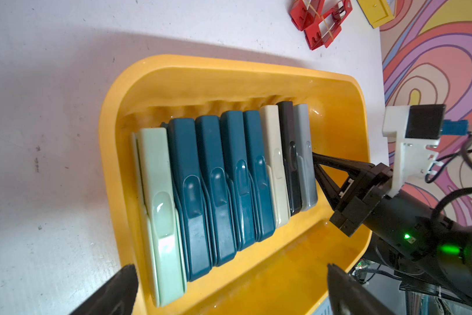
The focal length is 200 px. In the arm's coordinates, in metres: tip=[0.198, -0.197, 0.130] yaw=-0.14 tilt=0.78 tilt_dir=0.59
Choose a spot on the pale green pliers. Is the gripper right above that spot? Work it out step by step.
Pale green pliers: at (160, 206)
Going straight down, the gripper lands at: (170, 234)
Offset right in the picture ≈ -0.008 m
Offset up in the picture ≈ 0.022 m
Picture right, in the arm's axes = (cos(yaw), sin(yaw)) = (cos(-0.14), sin(-0.14)) = (0.990, -0.140)
Picture up, in the arm's axes = (-sin(yaw), cos(yaw)) = (0.140, 0.990)
Move = offset right × picture right + offset up × picture up = -0.008 × (0.990, -0.140) + 0.022 × (0.140, 0.990) = (-0.005, 0.023) m
New position = tip + move = (0.198, -0.197) + (-0.005, 0.023) = (0.193, -0.174) m
Length of the move = √((-0.005)² + 0.023²) = 0.024 m
Lined up (within 0.02 m)? 0.024 ≥ 0.02, so no
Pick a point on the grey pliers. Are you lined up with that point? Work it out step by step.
Grey pliers: at (305, 157)
Going straight down, the gripper lands at: (170, 234)
Offset right in the picture ≈ 0.183 m
Offset up in the picture ≈ 0.065 m
Picture right, in the arm's axes = (cos(yaw), sin(yaw)) = (cos(-0.14), sin(-0.14)) = (0.990, -0.140)
Picture up, in the arm's axes = (-sin(yaw), cos(yaw)) = (0.140, 0.990)
Move = offset right × picture right + offset up × picture up = 0.183 × (0.990, -0.140) + 0.065 × (0.140, 0.990) = (0.190, 0.039) m
New position = tip + move = (0.198, -0.197) + (0.190, 0.039) = (0.388, -0.158) m
Length of the move = √(0.190² + 0.039²) = 0.194 m
Lined up (within 0.02 m)? 0.194 ≥ 0.02, so no
